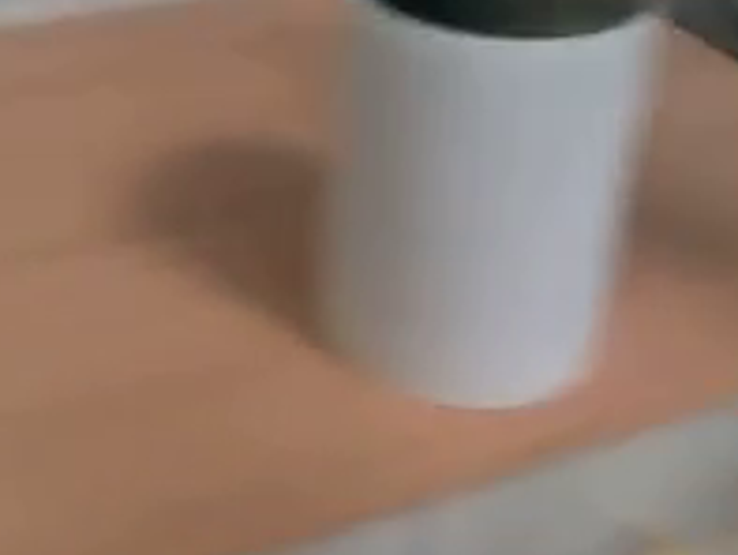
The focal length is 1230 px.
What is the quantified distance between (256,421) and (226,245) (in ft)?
0.51

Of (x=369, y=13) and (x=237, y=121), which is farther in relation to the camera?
(x=237, y=121)

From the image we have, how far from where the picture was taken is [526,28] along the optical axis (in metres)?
0.58

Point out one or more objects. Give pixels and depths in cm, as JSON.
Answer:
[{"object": "holder", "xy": [488, 178], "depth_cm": 54.0}]

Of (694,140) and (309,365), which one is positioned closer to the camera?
(309,365)

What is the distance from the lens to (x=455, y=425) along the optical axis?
0.60 metres

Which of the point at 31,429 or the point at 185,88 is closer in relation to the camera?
the point at 31,429

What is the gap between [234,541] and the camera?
1.745 ft

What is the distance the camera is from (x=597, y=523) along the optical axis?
0.68m

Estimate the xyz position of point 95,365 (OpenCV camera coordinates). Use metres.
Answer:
(-0.141, 0.045, 0.617)

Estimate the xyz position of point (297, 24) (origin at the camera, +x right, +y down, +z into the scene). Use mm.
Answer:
(-60, -202, 982)

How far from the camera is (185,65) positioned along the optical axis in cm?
91.0

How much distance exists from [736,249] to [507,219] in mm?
266

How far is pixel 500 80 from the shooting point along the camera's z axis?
20.21 inches

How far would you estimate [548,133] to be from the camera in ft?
1.73

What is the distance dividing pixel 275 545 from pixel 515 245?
6.80 inches

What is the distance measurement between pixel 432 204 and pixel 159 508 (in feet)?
0.60

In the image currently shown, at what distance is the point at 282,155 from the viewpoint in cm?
80.7
